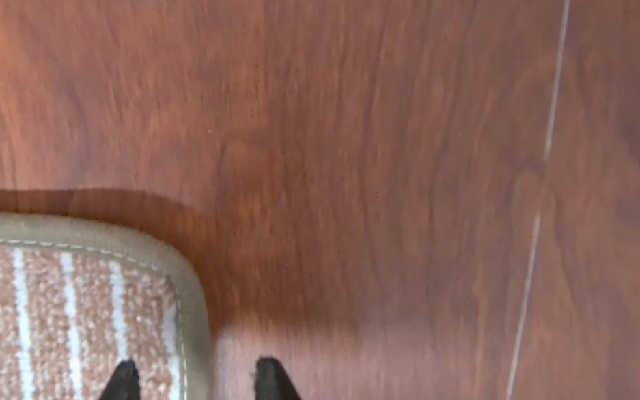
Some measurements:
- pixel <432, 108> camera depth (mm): 110
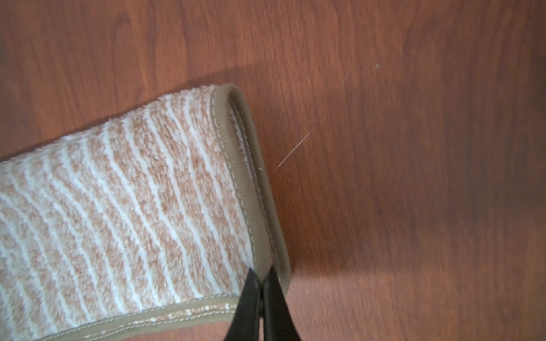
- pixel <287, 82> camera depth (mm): 106
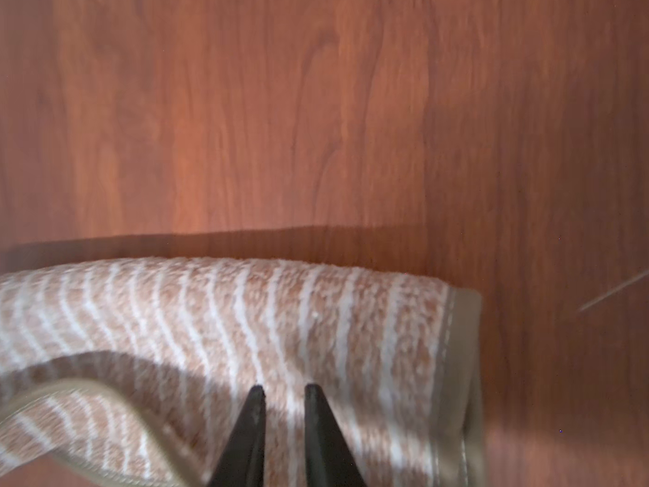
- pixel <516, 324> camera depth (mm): 110
